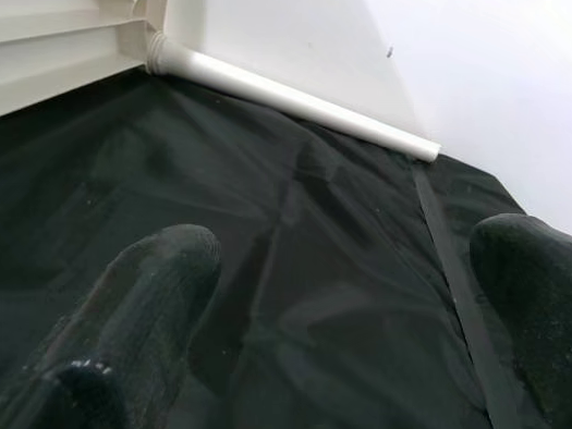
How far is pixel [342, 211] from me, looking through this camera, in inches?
Roughly 12.6in from the viewpoint.
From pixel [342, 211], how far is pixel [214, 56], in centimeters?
About 28.2cm, straight-line.
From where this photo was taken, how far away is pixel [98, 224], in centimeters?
The depth is 22.1cm.
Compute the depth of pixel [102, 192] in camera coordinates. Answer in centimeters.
The camera is 24.7cm from pixel [102, 192].
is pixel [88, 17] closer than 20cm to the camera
no
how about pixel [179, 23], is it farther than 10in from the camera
yes
